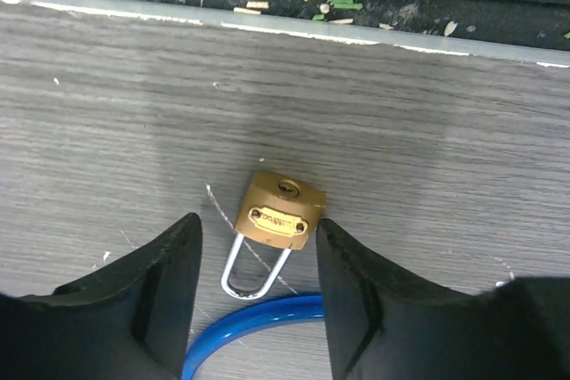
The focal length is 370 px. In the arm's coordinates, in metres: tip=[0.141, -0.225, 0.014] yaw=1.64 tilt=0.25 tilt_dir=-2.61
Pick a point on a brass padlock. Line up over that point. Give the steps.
Brass padlock: pixel (280, 211)
Spot straight below the gripper: (256, 223)
Offset right in the image: about 0.010 m
Offset up in the image: about 0.014 m
Image right, in the arm's axes = (cos(yaw), sin(yaw)) = (cos(1.64), sin(1.64)) = (-0.069, 0.998)
Image up, in the arm's axes = (-sin(yaw), cos(yaw)) = (-0.998, -0.069)
Move = offset right * image right + offset up * image up = 0.010 * (-0.069, 0.998) + 0.014 * (-0.998, -0.069) = (-0.015, 0.009) m
New position = tip + move = (0.141, -0.225) + (-0.015, 0.009) = (0.126, -0.216) m
Distance to move = sqrt((-0.015)^2 + 0.009^2) = 0.017 m
Already lined up (within 0.02 m)? 0.017 < 0.02, so yes
